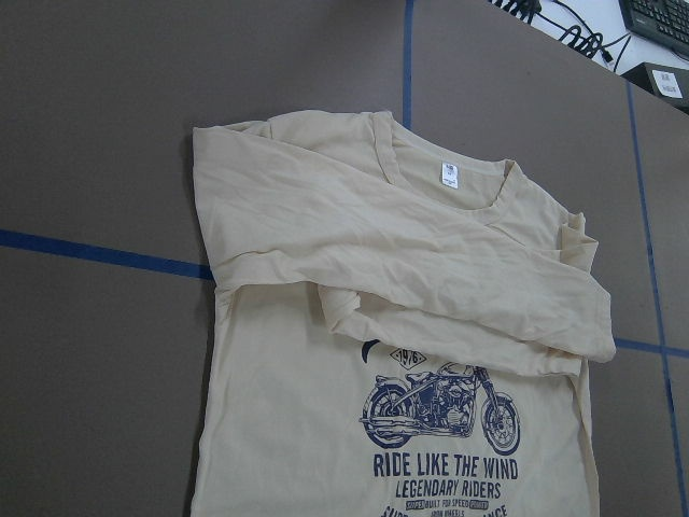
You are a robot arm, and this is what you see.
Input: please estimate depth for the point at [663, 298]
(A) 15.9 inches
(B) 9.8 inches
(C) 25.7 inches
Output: C
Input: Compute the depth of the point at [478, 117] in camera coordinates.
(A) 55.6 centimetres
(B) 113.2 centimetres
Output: A
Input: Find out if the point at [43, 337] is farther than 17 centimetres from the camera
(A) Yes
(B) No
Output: A
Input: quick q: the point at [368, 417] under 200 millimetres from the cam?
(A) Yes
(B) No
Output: B
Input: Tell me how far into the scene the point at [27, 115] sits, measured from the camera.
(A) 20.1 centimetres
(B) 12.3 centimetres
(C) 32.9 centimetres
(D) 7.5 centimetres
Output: C
